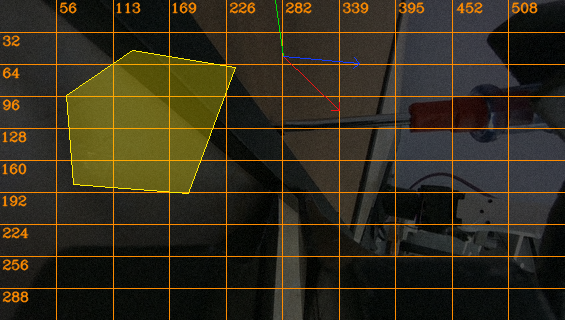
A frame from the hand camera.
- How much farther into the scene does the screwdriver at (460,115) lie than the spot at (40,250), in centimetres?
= 4.7
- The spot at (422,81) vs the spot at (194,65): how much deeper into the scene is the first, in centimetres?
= 65.3
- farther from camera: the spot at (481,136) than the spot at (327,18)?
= No.
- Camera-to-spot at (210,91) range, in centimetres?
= 8.7
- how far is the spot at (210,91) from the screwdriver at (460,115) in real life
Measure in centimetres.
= 9.1
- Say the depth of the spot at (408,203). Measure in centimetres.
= 55.9
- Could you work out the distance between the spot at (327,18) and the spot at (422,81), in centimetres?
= 64.3
